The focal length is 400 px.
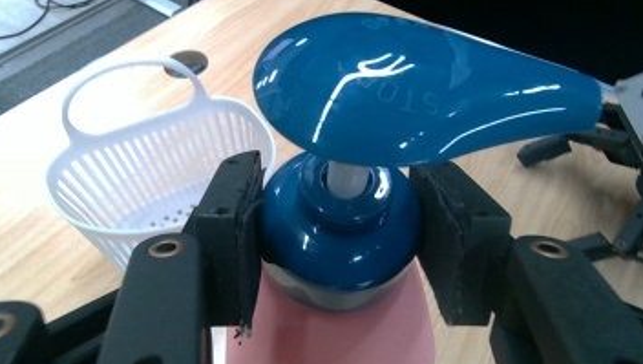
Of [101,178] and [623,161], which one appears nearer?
[101,178]

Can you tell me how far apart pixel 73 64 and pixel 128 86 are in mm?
1267

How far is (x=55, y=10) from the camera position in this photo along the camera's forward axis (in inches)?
63.85

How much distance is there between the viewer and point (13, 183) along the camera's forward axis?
343 mm

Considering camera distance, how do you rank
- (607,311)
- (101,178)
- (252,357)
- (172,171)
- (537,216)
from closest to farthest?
(607,311) → (252,357) → (101,178) → (172,171) → (537,216)

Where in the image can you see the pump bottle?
(338, 236)

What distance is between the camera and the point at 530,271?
0.065m

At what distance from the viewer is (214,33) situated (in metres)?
0.482

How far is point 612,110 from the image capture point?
311mm

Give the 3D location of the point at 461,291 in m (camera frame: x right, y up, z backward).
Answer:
(0.028, -0.022, -0.079)

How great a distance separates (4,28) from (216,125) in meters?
1.813

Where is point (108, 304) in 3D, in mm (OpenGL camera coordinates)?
(-38, -22, -70)

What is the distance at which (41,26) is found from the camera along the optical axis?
1558mm

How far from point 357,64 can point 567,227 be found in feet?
1.159

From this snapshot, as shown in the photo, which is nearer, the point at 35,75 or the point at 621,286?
the point at 621,286

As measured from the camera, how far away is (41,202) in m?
0.333

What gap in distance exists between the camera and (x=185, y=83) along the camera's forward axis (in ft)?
1.407

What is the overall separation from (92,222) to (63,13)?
1774mm
